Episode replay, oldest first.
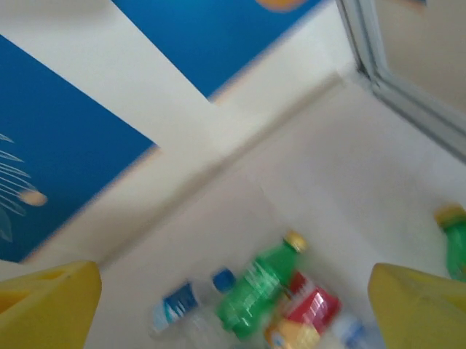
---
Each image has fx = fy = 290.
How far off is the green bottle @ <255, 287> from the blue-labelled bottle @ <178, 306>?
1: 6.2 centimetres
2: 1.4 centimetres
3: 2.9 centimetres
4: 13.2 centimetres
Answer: 4
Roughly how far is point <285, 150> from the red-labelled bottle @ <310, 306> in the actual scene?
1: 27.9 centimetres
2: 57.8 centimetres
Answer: 1
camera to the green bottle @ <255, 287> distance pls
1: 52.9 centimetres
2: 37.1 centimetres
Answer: 2
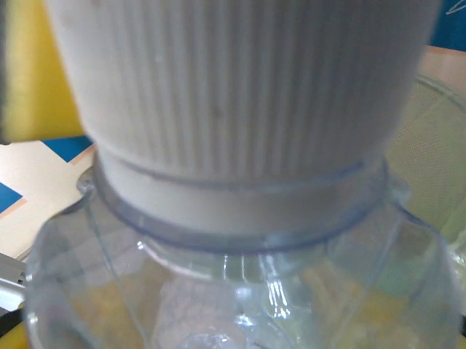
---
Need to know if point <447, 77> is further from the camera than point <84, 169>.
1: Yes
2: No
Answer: 2
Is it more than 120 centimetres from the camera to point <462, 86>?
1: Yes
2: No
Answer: 2
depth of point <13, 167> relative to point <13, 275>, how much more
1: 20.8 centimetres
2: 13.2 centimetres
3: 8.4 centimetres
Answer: 1
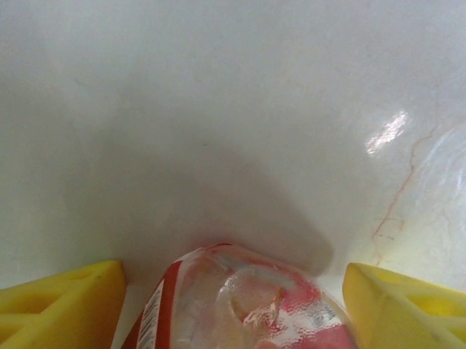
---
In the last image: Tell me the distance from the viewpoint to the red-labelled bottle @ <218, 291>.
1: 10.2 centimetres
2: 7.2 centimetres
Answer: 2
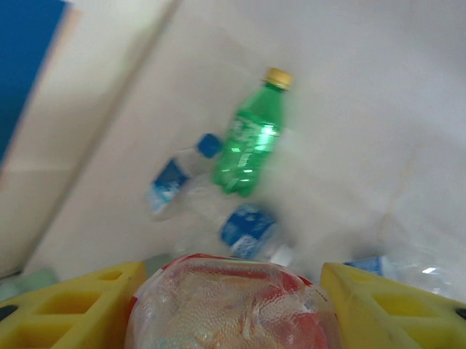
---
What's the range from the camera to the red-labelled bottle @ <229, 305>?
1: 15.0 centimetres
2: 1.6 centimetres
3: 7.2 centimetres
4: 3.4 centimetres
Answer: 3
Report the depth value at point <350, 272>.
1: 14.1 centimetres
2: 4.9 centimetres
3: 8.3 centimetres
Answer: 3
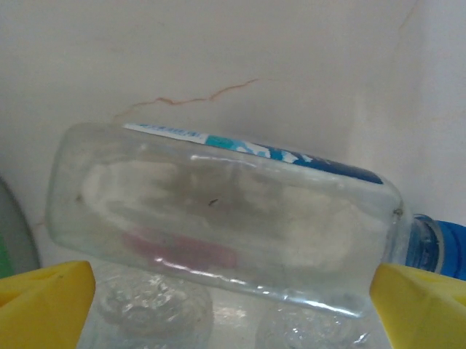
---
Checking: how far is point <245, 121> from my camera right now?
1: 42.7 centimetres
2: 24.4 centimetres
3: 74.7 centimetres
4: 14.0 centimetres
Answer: 4
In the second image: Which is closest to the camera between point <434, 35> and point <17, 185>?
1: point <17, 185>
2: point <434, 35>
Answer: 2
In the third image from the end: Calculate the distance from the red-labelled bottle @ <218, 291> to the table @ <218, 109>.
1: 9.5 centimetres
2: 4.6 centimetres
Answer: 2
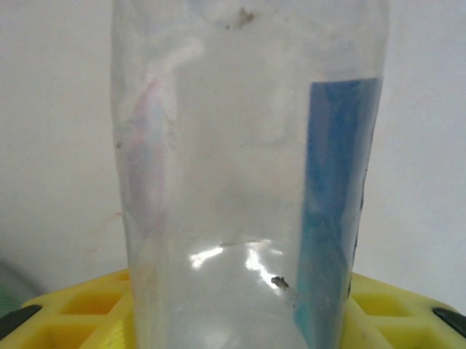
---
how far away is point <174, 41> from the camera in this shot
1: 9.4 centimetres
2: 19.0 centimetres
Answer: 2
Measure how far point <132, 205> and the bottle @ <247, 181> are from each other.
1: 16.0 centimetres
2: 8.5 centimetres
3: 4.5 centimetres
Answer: 2
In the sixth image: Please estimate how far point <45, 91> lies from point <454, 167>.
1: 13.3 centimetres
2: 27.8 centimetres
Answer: 2
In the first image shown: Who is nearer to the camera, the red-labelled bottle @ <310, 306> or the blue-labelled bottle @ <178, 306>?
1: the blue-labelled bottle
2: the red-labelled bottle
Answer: 2
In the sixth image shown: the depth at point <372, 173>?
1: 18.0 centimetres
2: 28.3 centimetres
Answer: 1
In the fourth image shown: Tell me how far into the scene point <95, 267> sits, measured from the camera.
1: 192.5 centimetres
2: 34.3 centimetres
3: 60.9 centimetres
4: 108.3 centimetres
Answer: 3
